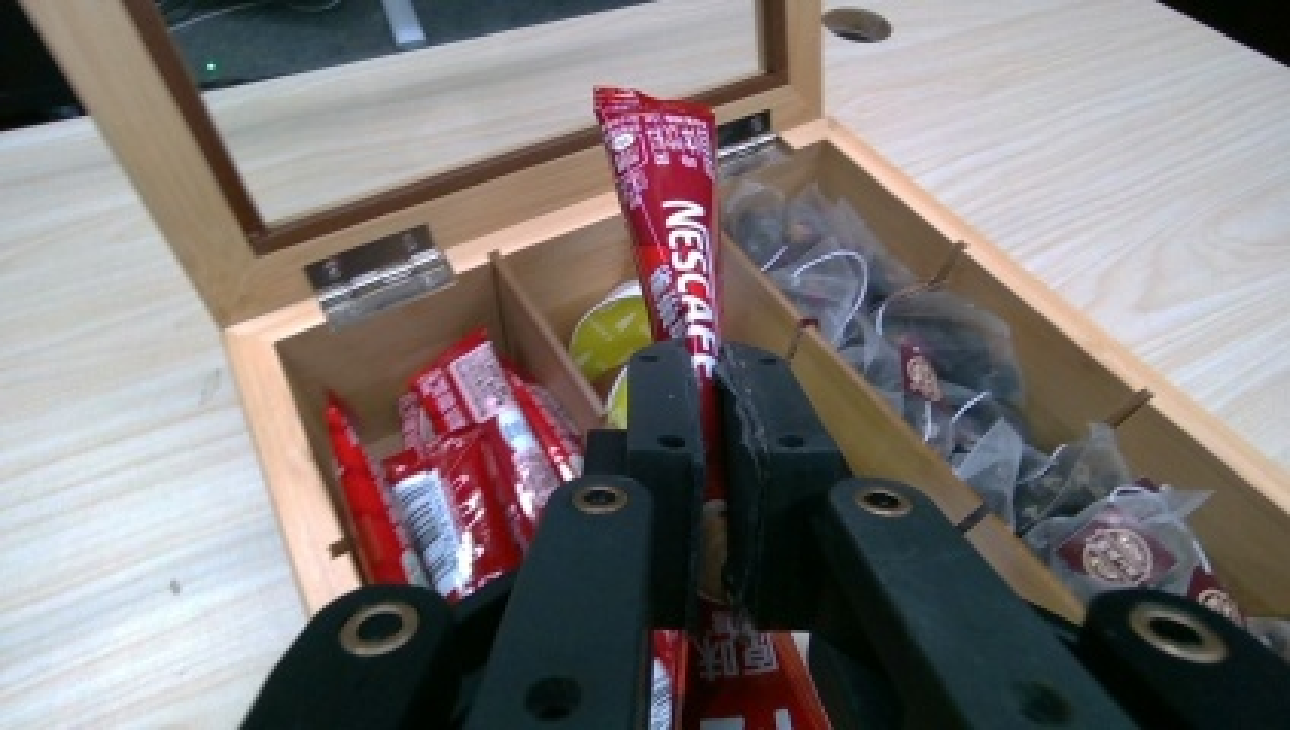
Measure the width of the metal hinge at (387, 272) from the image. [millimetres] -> Maybe 20 millimetres.
